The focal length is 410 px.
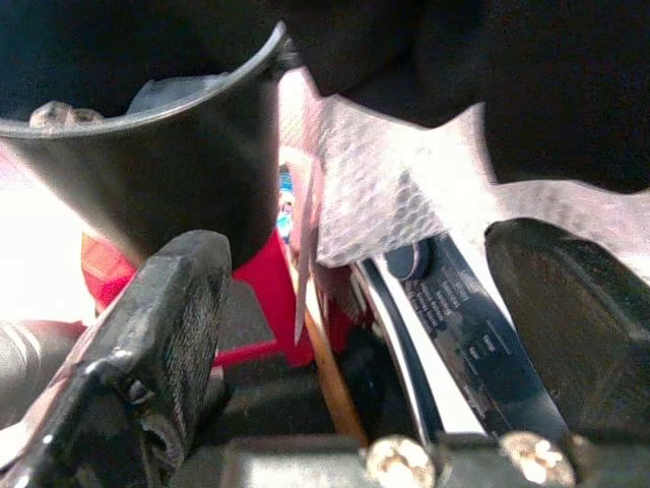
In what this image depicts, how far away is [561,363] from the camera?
75 millimetres

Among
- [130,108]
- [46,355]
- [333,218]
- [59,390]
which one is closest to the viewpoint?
[59,390]

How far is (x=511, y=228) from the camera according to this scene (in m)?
0.090

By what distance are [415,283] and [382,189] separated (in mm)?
152

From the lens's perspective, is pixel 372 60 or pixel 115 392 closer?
pixel 115 392

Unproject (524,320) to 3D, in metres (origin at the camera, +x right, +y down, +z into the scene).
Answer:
(0.042, 0.017, 0.088)

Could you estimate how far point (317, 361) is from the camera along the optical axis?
78.8 centimetres

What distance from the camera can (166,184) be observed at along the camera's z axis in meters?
0.307

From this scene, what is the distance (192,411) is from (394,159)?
0.152 metres

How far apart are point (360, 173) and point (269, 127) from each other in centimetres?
19.3

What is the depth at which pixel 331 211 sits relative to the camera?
0.205 metres

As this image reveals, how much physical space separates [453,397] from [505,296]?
0.827ft

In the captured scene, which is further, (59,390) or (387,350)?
(387,350)

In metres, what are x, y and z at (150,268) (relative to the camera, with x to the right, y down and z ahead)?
(-0.030, 0.005, 0.071)

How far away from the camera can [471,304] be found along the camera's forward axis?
272mm

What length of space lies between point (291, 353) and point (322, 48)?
684 millimetres

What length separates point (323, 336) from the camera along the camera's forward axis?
2.524 feet

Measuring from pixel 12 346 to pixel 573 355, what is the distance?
0.371 metres

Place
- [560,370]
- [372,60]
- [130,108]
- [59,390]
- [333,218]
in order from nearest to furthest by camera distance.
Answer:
[59,390]
[560,370]
[372,60]
[333,218]
[130,108]

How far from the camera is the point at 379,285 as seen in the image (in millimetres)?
401

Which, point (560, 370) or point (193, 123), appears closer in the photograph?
point (560, 370)

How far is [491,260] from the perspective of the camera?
10.0 centimetres

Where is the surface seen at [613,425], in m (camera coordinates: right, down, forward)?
(0.043, 0.028, 0.061)
